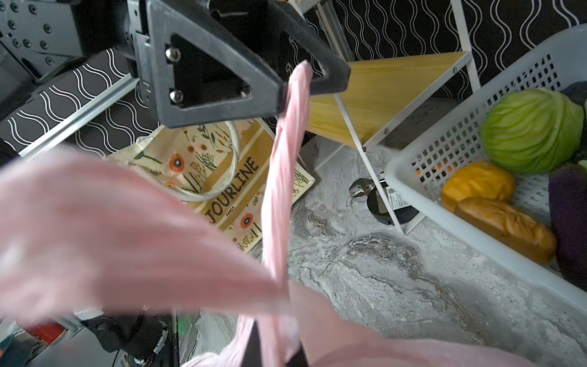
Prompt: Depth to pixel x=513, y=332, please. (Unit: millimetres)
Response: 291 mm.

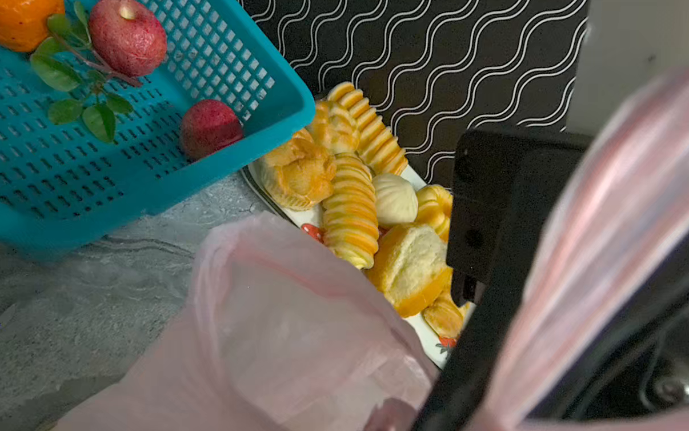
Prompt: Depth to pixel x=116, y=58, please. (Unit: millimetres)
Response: 362 mm.

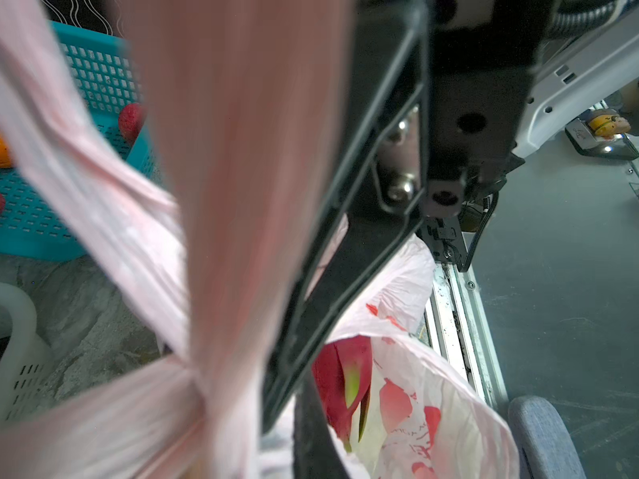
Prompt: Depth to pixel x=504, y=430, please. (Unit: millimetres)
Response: 125 mm.

